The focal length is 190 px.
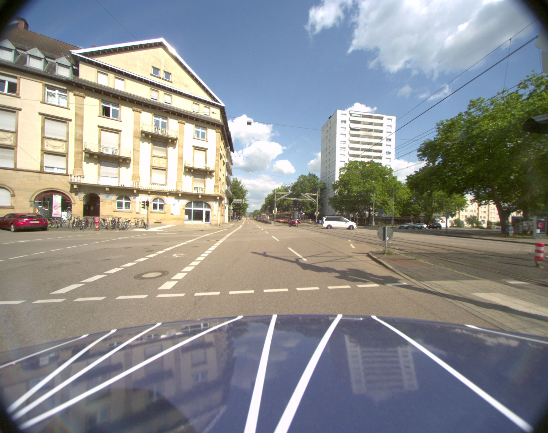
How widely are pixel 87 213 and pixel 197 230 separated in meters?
14.4

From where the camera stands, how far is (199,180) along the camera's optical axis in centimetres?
2806

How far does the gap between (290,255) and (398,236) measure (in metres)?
16.8

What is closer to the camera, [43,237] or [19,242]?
[19,242]

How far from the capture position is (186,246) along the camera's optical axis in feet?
35.2

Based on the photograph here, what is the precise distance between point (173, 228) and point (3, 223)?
41.8 ft

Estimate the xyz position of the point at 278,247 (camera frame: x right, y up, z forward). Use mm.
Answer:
(181, -1638, 10982)

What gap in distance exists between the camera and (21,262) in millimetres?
6911

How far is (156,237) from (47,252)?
6.00 metres

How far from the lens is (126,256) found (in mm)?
8035

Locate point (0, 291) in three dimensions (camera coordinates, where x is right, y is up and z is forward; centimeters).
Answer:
(-621, -165, 436)

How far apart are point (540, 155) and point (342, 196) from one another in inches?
1859

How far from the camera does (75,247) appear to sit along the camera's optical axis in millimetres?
9774

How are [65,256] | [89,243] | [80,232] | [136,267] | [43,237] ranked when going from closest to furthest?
[136,267] → [65,256] → [89,243] → [43,237] → [80,232]

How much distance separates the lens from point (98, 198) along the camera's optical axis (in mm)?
24081

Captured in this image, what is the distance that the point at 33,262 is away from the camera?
696cm

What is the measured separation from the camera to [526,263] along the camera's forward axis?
7.73 meters

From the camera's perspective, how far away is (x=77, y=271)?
5.87m

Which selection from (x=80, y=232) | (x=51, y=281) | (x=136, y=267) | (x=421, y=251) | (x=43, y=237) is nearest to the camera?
(x=51, y=281)

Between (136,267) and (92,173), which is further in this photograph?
(92,173)

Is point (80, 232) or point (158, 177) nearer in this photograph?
point (80, 232)

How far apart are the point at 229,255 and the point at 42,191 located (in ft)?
82.1

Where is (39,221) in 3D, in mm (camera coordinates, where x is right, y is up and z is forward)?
(-19074, -192, 15602)
